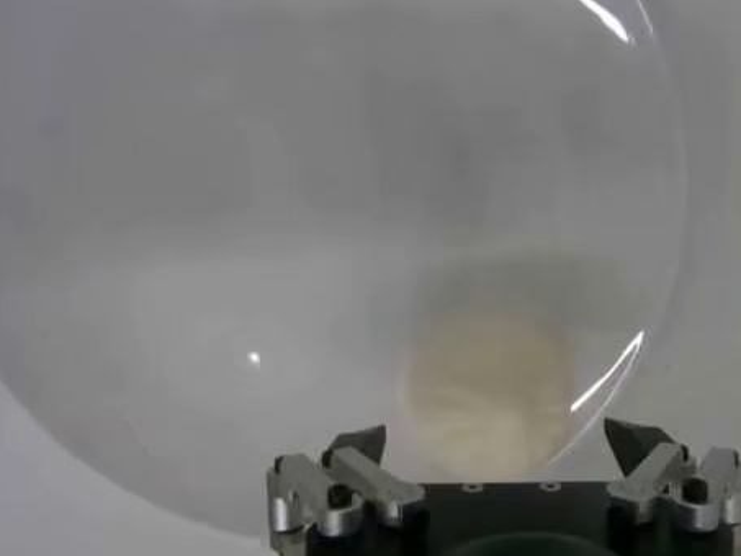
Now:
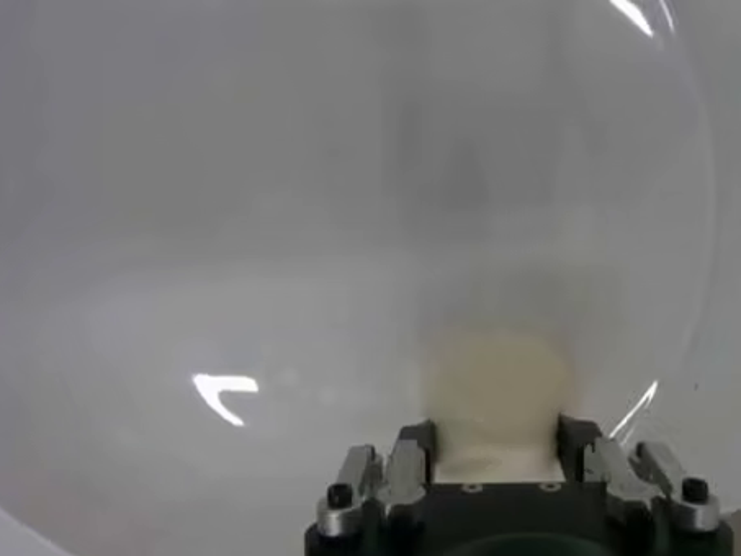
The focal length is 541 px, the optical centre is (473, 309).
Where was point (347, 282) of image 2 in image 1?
[355, 252]
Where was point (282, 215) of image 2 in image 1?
[300, 189]
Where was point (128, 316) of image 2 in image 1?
[161, 273]
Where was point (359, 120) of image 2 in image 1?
[371, 108]
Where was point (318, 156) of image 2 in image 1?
[333, 138]
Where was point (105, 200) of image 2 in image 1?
[146, 169]
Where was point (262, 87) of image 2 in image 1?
[287, 75]
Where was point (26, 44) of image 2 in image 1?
[85, 31]
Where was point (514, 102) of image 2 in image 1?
[510, 98]
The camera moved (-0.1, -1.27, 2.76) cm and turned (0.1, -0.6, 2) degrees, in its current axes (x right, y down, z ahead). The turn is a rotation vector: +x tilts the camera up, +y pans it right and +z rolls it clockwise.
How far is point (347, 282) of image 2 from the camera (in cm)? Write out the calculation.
Match in image 1: (355, 252)
Lens distortion: small
With the camera's turn undone = (355, 252) rotated by (-0.1, 0.6, -2) degrees = (359, 257)
Parallax in y = 257 − 282 = -25 px
Pixels from centre = 257 − 309 = -52 px
Depth = (focal length × move down − pixels from centre × move ahead) ÷ parallax = (541 × (-1.27) − (-52) × 2.76) ÷ (-25) = (-687.07 − (-143.52)) ÷ (-25) = -543.55 ÷ (-25) = 21.7 cm
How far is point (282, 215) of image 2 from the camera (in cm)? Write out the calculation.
Match in image 1: (300, 189)
Lens distortion: small
With the camera's turn undone = (300, 189) rotated by (-0.1, 0.6, -2) degrees = (302, 196)
Parallax in x = 302 − 282 = 20 px
Pixels from centre = 302 − 473 = -171 px
Depth = (focal length × move right − pixels from centre × move ahead) ÷ parallax = (541 × (-0.1) − (-171) × 2.76) ÷ 20 = (-54.1 − (-471.96)) ÷ 20 = 417.86 ÷ 20 = 20.9 cm
